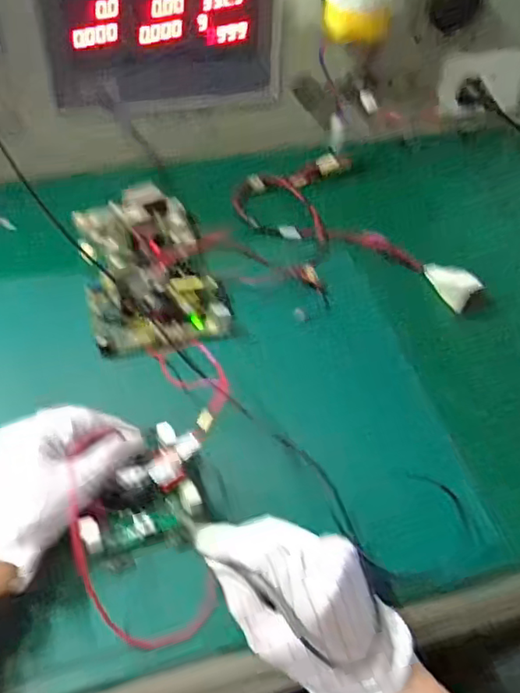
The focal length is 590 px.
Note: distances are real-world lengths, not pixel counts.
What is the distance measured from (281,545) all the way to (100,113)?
50.8cm

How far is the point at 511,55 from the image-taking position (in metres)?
0.768

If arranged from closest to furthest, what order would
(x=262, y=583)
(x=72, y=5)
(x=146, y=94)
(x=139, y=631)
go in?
1. (x=262, y=583)
2. (x=139, y=631)
3. (x=72, y=5)
4. (x=146, y=94)

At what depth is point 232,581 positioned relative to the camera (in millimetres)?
381

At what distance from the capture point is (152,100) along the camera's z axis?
2.161ft

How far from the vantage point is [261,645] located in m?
0.382

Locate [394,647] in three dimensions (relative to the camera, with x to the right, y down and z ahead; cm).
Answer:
(8.9, 19.9, 40.7)

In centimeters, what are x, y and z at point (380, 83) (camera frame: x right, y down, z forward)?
(15.1, -33.0, 73.1)

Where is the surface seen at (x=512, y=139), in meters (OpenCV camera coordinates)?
(0.332, -0.274, 0.780)

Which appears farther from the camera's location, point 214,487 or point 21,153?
point 21,153

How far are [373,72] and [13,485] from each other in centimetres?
62.5

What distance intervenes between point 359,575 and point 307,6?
22.87 inches

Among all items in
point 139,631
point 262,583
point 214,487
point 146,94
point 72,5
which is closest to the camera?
point 262,583

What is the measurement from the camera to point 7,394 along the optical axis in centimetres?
56.0

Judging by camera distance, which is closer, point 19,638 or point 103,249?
point 19,638

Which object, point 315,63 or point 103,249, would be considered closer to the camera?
point 103,249

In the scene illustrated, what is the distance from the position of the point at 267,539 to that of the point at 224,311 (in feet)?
0.734

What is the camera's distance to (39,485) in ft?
1.268

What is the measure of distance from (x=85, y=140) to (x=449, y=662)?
94.1cm

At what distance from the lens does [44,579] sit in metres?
0.403

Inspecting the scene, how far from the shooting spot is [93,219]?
2.018 ft

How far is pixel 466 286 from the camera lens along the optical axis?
1.946ft

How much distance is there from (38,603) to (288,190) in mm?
506
